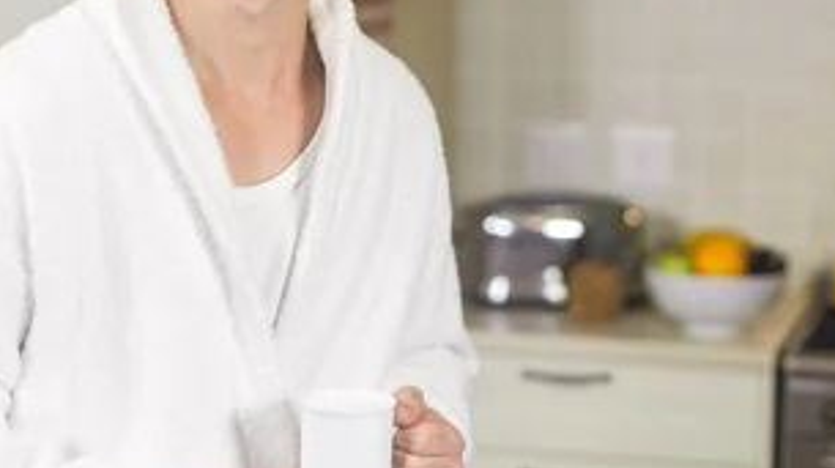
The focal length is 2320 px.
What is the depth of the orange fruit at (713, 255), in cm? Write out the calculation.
Edge pixels: (684, 251), (751, 251)
Physical size ≈ 12.9 cm
Size in pixels = 751 - 684 = 67 px
Depth = focal length · physical size / size in pixels = 2320 · 12.9 / 67 = 446.7 cm
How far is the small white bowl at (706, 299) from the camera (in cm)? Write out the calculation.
Edge pixels: (645, 279), (782, 288)
Physical size ≈ 26.4 cm
Size in pixels = √((782 - 645)² + (288 - 279)²) = 137 px
Depth = focal length · physical size / size in pixels = 2320 · 26.4 / 137 = 447.1 cm
